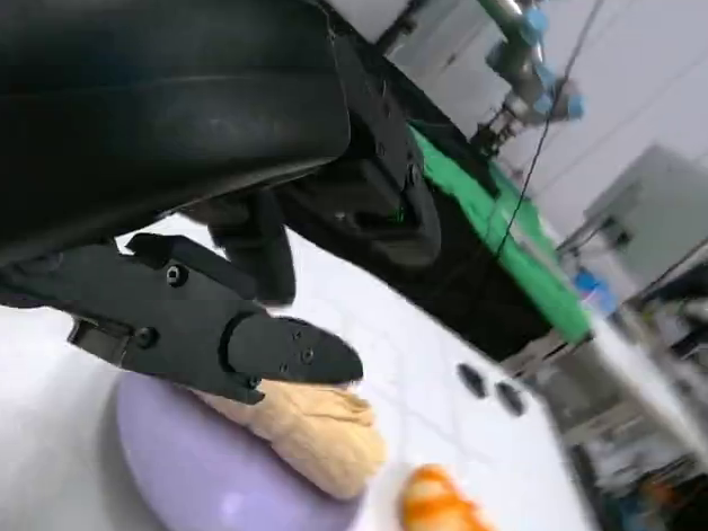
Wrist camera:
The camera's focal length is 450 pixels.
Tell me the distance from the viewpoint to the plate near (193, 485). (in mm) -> 270 millimetres.
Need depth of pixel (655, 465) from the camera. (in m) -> 1.763 metres.
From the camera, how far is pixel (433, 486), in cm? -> 36.8 centimetres.
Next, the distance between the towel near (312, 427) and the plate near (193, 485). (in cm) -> 8.1 centimetres.
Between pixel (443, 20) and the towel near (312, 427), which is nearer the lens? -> The towel near (312, 427).
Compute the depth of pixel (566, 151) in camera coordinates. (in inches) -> 68.3 inches.
